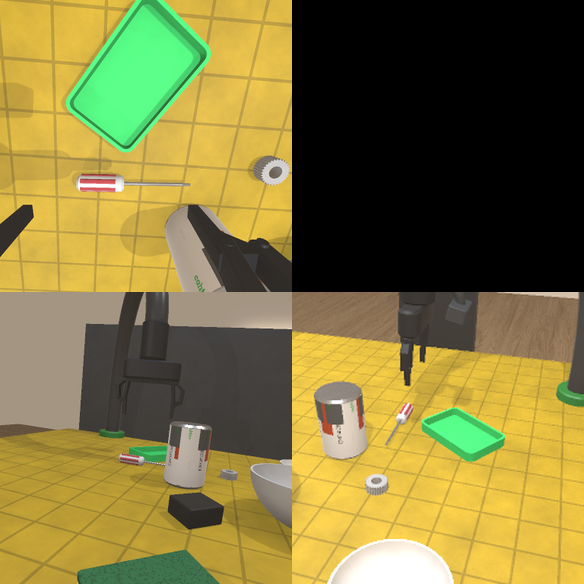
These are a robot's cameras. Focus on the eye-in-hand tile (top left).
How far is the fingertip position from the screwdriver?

About 0.090 m

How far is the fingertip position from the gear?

About 0.222 m

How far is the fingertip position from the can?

About 0.112 m

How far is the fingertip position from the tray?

About 0.145 m

